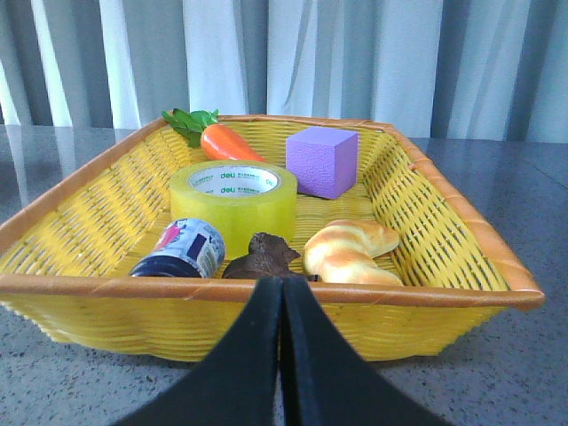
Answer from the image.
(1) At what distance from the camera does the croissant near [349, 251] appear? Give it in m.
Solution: 0.301
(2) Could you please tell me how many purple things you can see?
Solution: There is one purple thing.
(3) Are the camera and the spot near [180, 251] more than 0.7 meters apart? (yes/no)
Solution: no
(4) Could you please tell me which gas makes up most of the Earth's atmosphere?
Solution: Nitrogen
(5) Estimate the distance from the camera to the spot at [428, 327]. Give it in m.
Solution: 0.230
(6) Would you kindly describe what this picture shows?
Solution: A yellow basket with a brown rim sits on a dark speckled surface, holding several assorted items, with a pale curtain behind it.
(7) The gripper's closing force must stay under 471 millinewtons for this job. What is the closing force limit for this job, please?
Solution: 471 millinewtons
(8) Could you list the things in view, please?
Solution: I can see a basket, a carrot with green leaves, a yellow roll, a purple cube, a blue and silver can, a dark brown lump, a bread-like pastry and a curtain.
